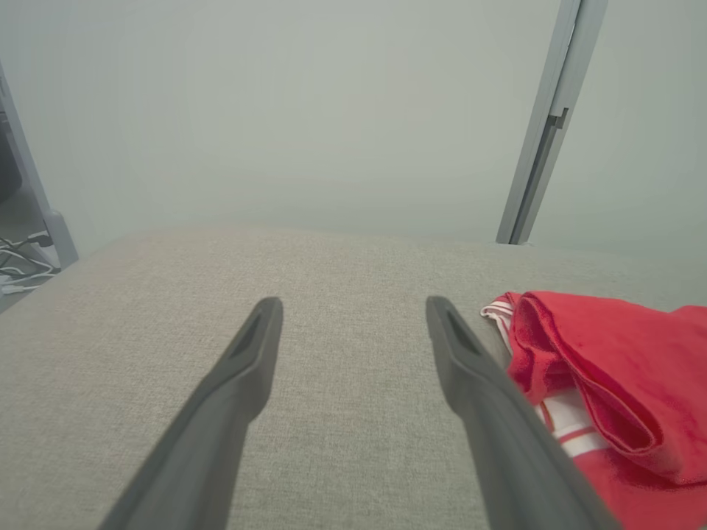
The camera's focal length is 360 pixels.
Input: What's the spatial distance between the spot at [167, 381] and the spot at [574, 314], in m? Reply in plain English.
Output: Measured in 3D, the distance from the spot at [167, 381] to the spot at [574, 314] is 0.261 metres.
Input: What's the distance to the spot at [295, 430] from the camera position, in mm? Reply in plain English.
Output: The spot at [295, 430] sits 207 millimetres from the camera.
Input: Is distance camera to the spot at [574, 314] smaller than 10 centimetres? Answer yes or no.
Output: No.
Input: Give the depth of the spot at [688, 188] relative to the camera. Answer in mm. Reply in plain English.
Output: Along the camera's viewing axis, the spot at [688, 188] is 639 millimetres out.
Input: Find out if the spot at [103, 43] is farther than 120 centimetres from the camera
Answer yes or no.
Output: No.
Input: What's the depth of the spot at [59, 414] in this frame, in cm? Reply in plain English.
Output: The spot at [59, 414] appears at a camera distance of 21.3 centimetres.
